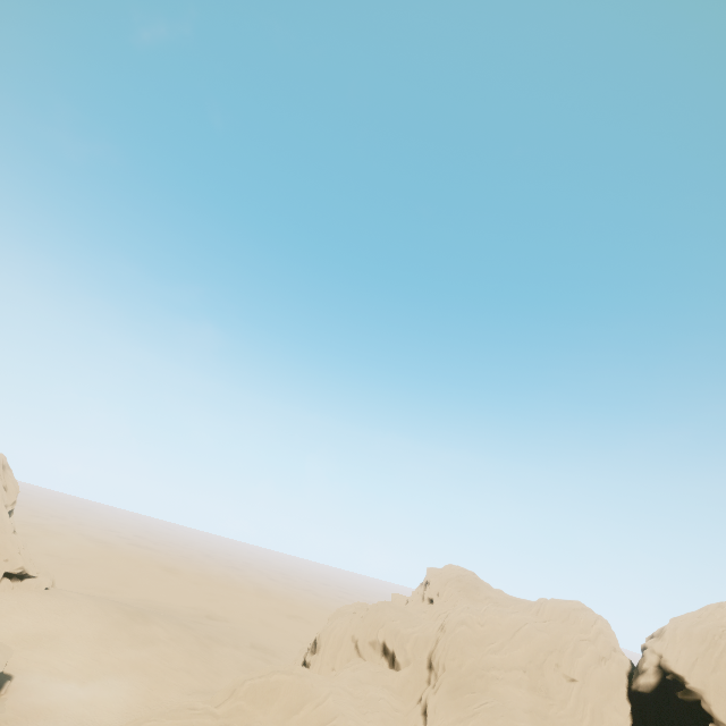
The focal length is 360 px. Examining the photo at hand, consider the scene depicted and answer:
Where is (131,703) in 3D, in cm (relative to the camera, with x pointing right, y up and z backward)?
(-2916, -4284, -4562)

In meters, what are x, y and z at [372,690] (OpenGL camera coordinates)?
(1.04, -35.13, -38.97)

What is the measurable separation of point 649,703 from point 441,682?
21155mm

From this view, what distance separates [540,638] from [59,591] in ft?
250

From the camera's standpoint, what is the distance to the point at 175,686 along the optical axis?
52.0 m

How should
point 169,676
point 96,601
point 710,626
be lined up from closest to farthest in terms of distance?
point 710,626 < point 169,676 < point 96,601

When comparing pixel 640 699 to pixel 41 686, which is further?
pixel 41 686

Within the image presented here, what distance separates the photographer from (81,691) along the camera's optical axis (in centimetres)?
4366

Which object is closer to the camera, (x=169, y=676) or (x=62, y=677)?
(x=62, y=677)

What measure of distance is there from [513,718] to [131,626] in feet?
193

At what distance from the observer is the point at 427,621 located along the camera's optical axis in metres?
48.2

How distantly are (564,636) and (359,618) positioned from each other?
25.9 m

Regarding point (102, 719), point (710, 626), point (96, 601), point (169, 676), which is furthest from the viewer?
point (96, 601)

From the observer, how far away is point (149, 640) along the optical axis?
2308 inches

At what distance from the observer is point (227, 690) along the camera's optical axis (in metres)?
32.2

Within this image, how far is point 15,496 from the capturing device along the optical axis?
66688mm

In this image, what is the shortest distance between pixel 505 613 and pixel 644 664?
14.1m

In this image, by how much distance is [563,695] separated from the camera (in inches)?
1565

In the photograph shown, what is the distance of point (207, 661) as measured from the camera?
205 feet

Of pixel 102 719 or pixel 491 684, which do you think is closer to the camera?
pixel 491 684

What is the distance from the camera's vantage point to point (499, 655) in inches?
1629

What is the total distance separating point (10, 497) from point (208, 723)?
2463 inches

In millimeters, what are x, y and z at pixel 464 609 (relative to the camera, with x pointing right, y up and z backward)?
(12568, -30543, -44938)
